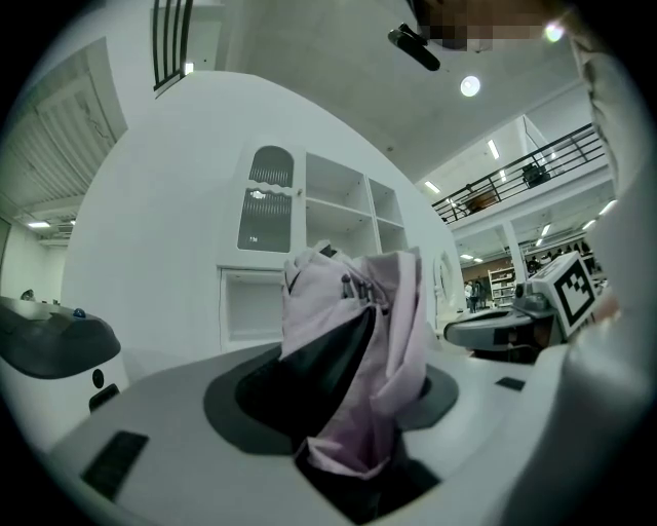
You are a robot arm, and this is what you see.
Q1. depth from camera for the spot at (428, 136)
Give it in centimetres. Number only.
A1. 296.5

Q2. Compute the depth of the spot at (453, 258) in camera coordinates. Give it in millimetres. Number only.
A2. 1747

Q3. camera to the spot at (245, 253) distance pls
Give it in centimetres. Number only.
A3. 43.5

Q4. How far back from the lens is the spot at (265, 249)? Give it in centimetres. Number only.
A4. 46.8

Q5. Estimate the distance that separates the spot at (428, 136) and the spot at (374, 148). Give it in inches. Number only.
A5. 130.9

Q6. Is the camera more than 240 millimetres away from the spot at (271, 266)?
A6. yes

